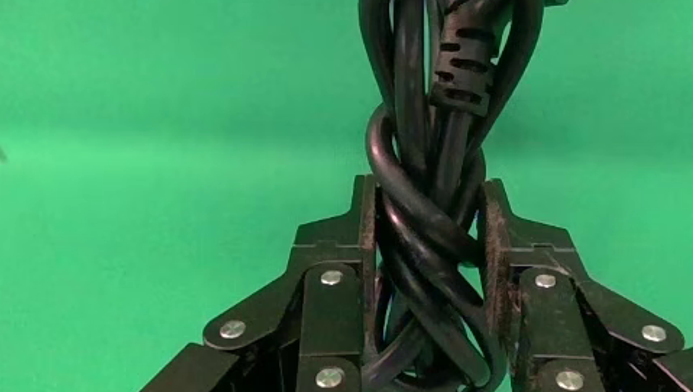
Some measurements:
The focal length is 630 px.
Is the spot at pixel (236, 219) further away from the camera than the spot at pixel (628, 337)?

yes

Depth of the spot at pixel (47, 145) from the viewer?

23.6 cm

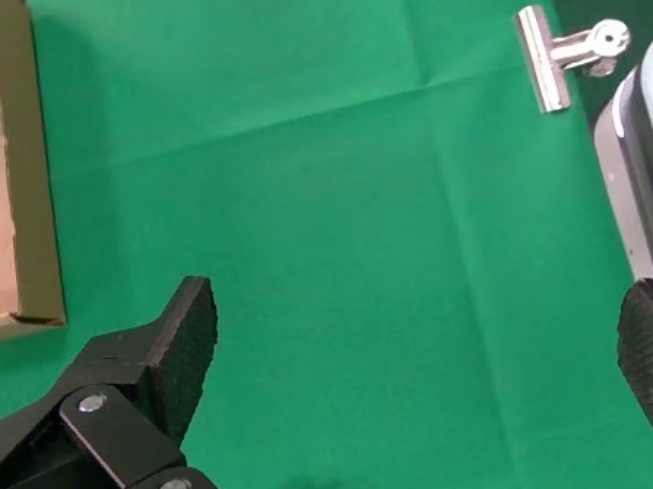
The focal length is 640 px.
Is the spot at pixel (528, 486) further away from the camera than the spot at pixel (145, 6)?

no

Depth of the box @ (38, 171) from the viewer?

45.8 cm

